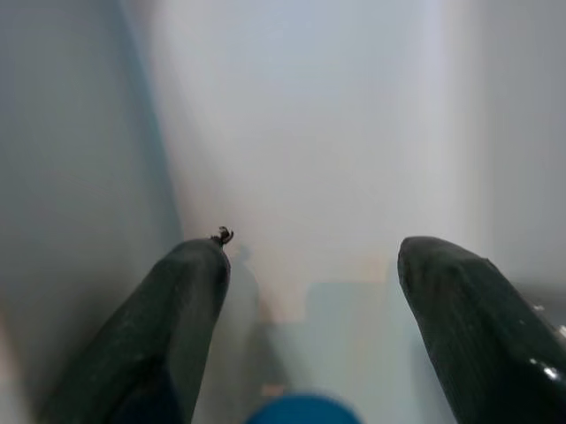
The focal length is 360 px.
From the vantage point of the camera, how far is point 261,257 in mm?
119

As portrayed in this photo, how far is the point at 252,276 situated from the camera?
11.9 cm

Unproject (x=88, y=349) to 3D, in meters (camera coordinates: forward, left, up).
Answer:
(0.060, 0.033, -0.023)

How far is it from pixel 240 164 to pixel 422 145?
0.196ft

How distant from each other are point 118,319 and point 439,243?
0.237 feet

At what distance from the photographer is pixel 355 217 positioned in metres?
0.119

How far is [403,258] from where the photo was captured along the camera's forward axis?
0.311 ft

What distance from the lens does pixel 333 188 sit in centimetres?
11.8

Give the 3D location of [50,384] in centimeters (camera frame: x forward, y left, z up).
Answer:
(6.2, 4.1, -3.0)

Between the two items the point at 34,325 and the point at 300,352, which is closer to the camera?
the point at 34,325

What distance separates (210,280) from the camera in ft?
0.265

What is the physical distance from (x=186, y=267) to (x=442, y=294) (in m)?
0.053

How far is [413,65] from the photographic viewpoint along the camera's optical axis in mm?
116

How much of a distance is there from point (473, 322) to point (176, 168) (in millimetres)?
91

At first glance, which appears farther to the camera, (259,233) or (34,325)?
(259,233)

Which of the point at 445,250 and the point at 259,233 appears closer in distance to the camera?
the point at 445,250

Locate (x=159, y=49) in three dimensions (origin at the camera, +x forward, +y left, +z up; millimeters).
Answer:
(111, 39, 50)

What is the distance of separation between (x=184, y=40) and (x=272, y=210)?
2.35 inches

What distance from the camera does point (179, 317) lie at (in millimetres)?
64

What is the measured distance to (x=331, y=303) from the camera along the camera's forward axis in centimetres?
11.9
